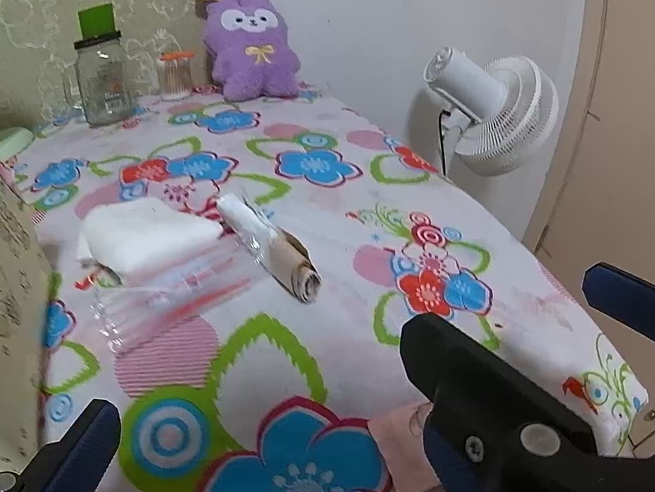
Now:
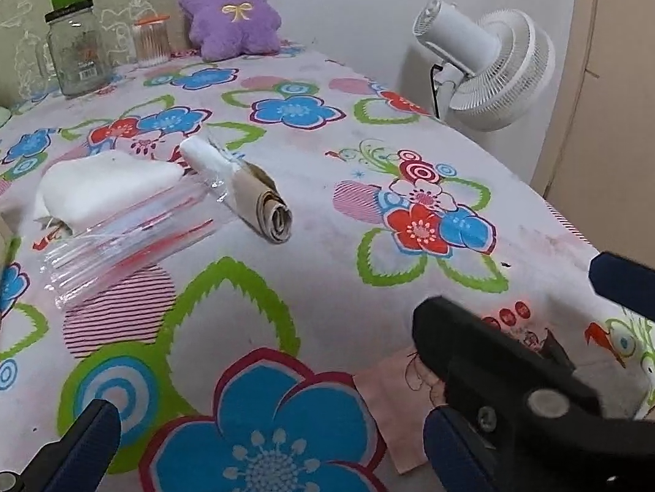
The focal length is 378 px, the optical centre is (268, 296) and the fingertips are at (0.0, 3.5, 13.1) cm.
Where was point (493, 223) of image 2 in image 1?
[490, 286]
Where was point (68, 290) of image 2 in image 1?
[122, 336]
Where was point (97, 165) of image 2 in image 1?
[139, 215]
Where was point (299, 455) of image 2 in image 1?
[328, 483]
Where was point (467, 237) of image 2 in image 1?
[467, 300]
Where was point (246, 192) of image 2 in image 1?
[283, 259]
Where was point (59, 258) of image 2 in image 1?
[112, 306]
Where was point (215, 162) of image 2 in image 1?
[252, 224]
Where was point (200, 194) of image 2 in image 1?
[238, 253]
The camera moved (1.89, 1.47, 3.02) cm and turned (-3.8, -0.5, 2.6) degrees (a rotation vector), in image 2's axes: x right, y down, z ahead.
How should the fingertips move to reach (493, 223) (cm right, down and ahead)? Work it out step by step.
In image 1: (490, 286)
Lens distortion: too large to triangulate
Depth by eye ≈ 18.9 cm
Right of the camera ≈ 13.1 cm
Down from the camera ≈ -4.2 cm
From the fingertips = (right, down, depth) - fingertips = (13.1, -4.2, 18.9) - (0.0, 3.5, 13.1) = (13.1, -7.7, 5.8) cm
Between the fingers? no
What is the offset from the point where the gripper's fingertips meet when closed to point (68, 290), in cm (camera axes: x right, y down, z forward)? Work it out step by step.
In image 1: (122, 336)
Lens distortion: too large to triangulate
Depth by eye ≈ 16.1 cm
Right of the camera ≈ -9.5 cm
Down from the camera ≈ -0.3 cm
From the fingertips = (right, down, depth) - fingertips = (-9.5, -0.3, 16.1) - (0.0, 3.5, 13.1) = (-9.5, -3.8, 3.0) cm
Between the fingers? no
